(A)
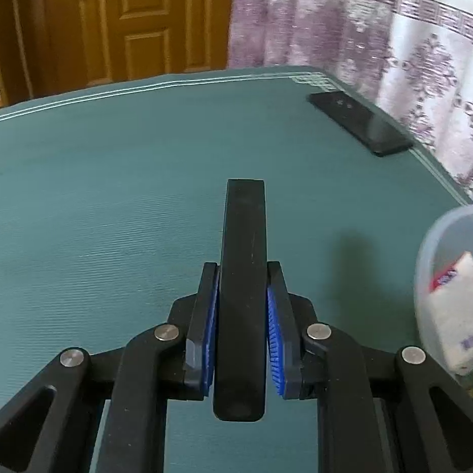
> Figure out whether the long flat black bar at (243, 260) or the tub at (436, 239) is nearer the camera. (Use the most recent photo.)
the long flat black bar
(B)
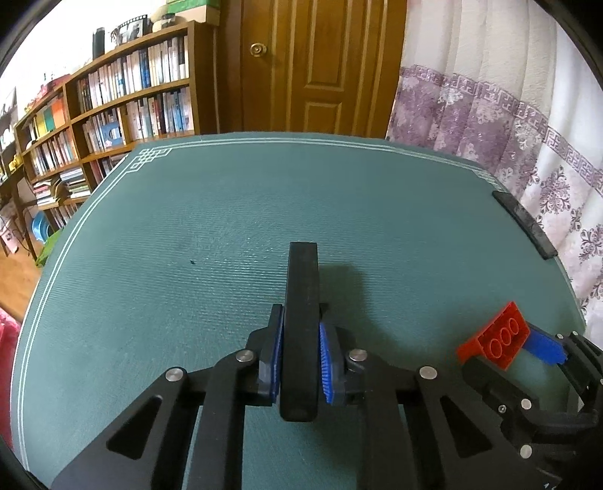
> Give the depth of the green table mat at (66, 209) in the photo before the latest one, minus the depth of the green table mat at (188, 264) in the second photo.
9.2 centimetres
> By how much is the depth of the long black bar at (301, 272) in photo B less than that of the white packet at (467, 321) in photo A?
2.1 centimetres
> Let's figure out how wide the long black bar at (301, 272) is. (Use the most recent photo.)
1.7 centimetres
